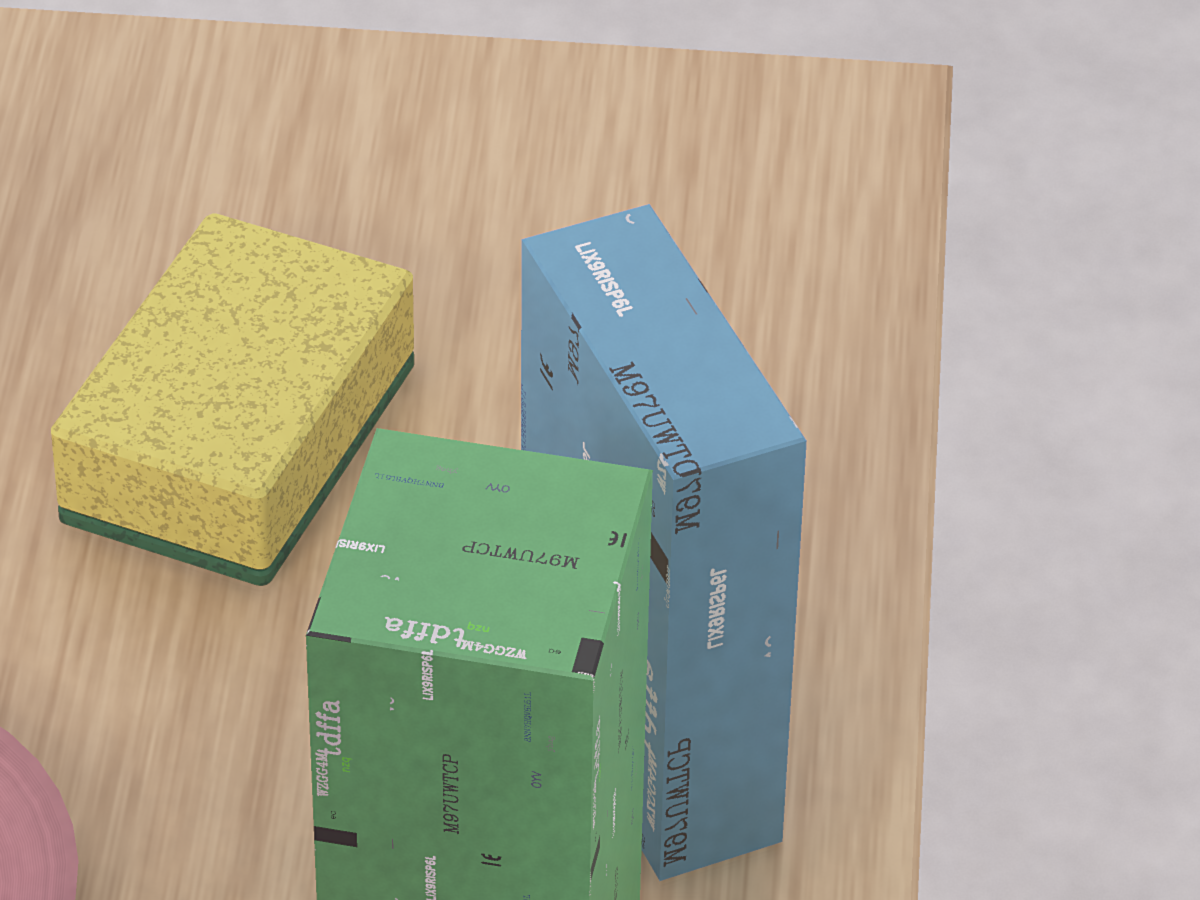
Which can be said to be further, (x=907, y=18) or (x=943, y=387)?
(x=907, y=18)

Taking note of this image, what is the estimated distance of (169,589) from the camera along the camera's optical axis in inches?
55.55

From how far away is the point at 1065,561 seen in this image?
251.4 centimetres

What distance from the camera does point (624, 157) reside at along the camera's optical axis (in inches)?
61.12

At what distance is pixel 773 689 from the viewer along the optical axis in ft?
4.255

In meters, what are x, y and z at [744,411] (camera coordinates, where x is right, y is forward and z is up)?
(0.037, 1.242, 0.010)

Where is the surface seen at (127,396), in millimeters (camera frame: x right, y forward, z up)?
(-138, 1413, 16)

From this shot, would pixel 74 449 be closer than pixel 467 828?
No

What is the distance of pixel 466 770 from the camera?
1.165 meters

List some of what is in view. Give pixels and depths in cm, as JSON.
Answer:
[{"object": "box", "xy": [714, 515], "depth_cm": 124.0}]

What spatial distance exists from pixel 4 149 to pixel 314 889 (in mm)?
330

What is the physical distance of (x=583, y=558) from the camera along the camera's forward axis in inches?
45.74

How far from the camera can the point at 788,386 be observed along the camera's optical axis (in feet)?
4.845

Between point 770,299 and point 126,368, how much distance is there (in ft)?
0.691

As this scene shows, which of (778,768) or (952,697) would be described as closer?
(778,768)

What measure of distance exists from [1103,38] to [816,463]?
4.625 ft

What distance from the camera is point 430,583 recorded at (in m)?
1.155

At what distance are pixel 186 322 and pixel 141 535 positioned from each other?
0.218ft
